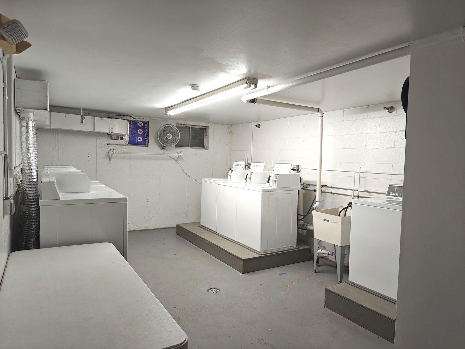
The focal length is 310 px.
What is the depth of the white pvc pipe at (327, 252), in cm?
432.2
